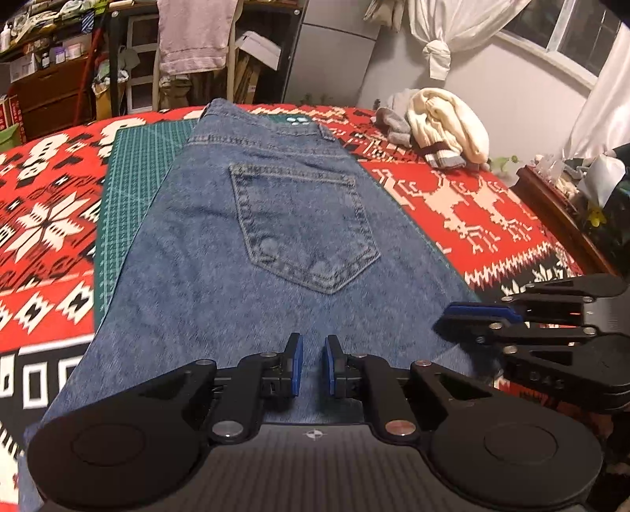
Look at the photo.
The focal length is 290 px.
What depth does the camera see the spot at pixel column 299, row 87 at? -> About 143.8 centimetres
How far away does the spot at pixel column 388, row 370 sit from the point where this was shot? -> About 9.4 centimetres
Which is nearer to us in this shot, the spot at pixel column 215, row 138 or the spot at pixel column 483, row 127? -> The spot at pixel column 215, row 138
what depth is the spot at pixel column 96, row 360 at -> About 12.1 centimetres
